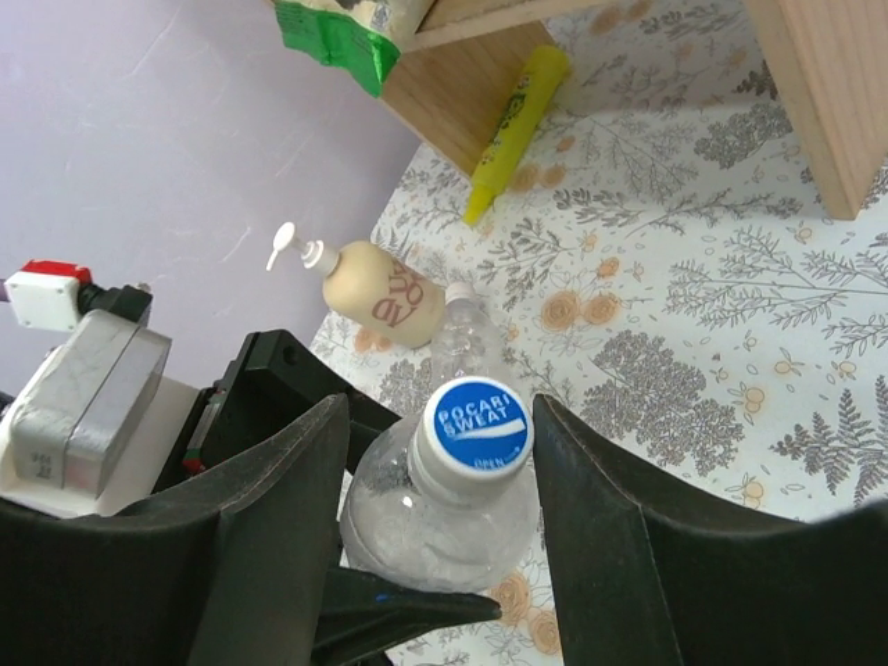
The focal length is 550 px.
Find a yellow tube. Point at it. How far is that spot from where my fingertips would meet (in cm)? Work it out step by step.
Where the fingertips would meet: at (439, 409), depth ≈ 14.9 cm
Yellow tube: at (514, 132), depth ≈ 58.9 cm
Ahead = object depth - fingertip depth = 58.9 - 14.9 = 44.0 cm
Right of the fingertips ≈ 7.7 cm
Down from the fingertips ≈ -24.3 cm
Total distance = √(ahead² + right² + down²) = √(44.0² + 7.7² + (-24.3)²) = 50.9 cm
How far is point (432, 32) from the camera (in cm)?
38.2
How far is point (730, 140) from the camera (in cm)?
43.2
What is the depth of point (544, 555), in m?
0.405
